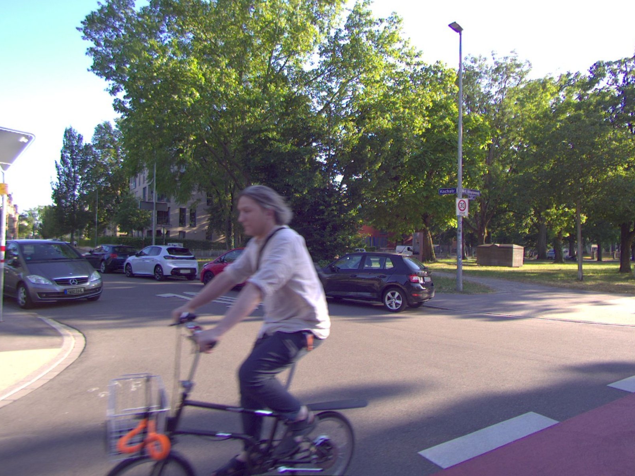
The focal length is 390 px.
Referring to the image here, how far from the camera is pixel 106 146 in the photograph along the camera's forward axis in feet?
199

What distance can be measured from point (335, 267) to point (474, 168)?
2492 cm

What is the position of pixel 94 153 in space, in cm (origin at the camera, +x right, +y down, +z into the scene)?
(-3771, -1375, 6501)

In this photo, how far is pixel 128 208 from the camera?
43.5m

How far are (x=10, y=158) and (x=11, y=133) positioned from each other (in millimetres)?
457

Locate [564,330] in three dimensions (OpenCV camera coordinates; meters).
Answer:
(4.66, 1.67, 7.51)

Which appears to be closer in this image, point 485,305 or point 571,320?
point 571,320

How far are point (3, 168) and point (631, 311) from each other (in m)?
14.4

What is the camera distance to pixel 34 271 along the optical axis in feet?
29.6

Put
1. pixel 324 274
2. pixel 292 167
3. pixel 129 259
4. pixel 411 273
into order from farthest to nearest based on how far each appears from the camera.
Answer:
pixel 292 167 → pixel 129 259 → pixel 411 273 → pixel 324 274

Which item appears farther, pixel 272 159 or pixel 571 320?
pixel 272 159

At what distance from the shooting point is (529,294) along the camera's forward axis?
1251 cm

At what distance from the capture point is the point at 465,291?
1282 cm

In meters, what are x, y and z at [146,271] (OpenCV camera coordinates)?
(-8.16, 1.56, 18.43)

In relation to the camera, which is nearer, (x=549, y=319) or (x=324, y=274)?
(x=324, y=274)

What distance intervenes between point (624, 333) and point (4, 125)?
12.1m

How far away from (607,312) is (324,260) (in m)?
10.7

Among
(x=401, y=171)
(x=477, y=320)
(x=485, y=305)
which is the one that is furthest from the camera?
(x=401, y=171)

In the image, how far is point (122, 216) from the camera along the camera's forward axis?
43.6 m

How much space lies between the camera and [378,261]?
1157cm

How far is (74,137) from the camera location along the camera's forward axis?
1714 inches

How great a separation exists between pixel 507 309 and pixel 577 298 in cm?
323

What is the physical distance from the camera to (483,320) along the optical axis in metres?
8.31
